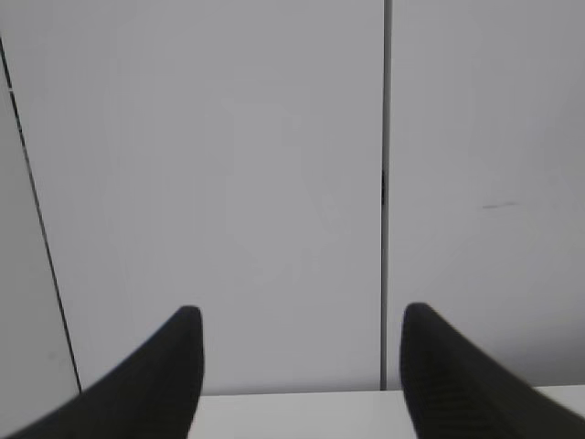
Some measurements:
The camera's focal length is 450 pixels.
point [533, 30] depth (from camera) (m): 0.462
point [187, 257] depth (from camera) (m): 0.557
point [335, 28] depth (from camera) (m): 0.464
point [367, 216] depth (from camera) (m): 0.536
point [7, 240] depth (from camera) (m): 0.499
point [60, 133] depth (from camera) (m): 0.510
